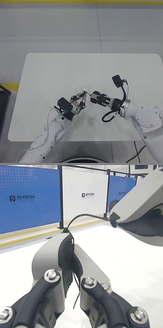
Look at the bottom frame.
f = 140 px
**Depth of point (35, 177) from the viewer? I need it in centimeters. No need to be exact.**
210 cm

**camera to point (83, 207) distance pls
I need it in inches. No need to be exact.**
122 in

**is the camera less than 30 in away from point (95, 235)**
yep

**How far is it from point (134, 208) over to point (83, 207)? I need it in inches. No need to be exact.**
123 in

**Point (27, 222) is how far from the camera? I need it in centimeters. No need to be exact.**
226 cm

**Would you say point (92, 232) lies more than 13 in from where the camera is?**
yep

